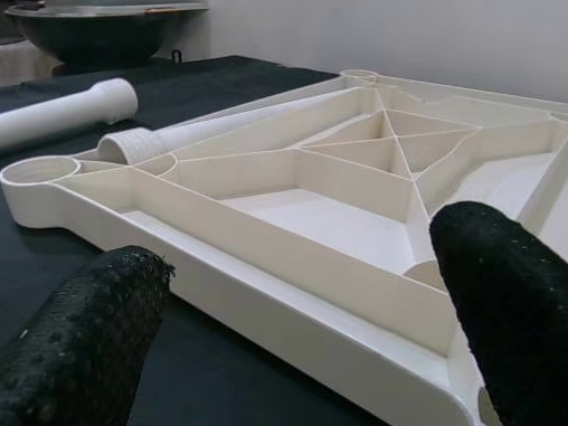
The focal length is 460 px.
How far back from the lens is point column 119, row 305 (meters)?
0.076
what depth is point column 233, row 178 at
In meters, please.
0.374
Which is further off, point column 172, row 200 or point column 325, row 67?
point column 325, row 67
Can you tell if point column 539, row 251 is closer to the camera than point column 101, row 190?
yes
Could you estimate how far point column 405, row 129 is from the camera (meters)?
0.504
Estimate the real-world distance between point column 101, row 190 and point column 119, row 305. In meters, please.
0.281
